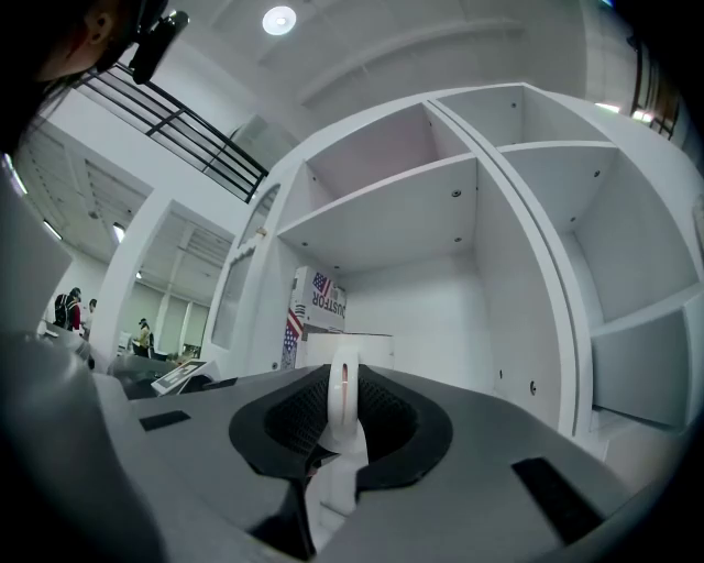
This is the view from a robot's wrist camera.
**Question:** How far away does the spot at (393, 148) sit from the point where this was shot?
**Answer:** 41.8 cm.

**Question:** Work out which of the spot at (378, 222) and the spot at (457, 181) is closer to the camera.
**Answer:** The spot at (457, 181).

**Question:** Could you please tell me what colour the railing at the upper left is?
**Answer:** The railing is black.

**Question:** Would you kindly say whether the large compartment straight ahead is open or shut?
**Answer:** It is open

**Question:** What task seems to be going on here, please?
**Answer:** Possibly handling items at a cabinet

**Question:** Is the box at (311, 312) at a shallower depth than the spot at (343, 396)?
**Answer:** No.

